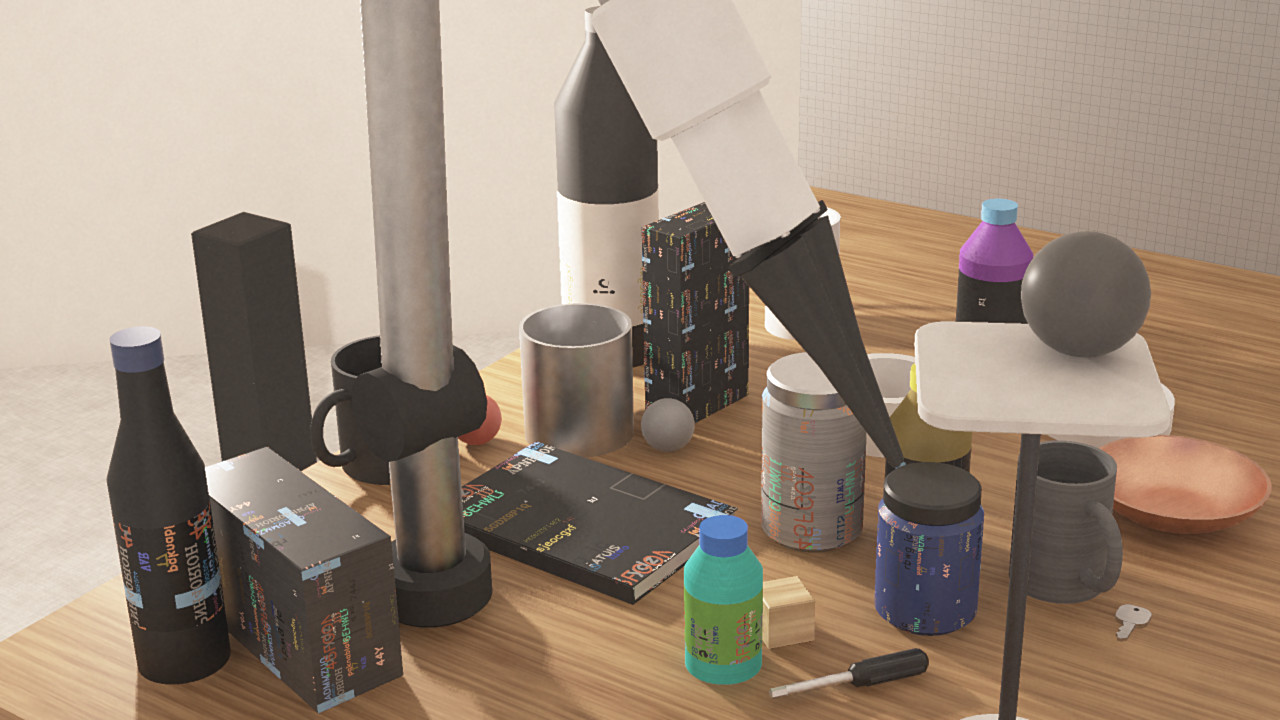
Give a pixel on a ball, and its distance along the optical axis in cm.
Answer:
(667,425), 136.6 cm

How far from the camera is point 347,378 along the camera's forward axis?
52.00 inches

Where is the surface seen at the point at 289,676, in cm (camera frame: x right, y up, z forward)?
(-22.2, -20.1, 110.0)

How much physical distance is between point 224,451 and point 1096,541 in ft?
7.52

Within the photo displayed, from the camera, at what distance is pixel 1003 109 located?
5.938 ft

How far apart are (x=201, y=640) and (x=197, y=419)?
2.40m

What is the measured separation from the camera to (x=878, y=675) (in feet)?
3.57

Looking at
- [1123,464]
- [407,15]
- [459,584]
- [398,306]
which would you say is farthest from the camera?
[1123,464]

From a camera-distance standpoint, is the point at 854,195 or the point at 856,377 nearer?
the point at 856,377

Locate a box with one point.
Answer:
(304,580)

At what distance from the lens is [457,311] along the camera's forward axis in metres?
3.76

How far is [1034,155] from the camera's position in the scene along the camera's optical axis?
1.81 m

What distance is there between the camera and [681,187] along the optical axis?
3.72m

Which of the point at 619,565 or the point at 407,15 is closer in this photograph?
the point at 407,15

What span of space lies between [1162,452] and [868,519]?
241mm

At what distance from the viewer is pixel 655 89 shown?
0.76 meters

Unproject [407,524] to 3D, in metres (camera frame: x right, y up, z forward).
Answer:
(-0.154, -0.109, 1.151)

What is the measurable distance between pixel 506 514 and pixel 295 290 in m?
1.91

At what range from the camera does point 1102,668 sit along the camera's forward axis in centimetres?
110.9
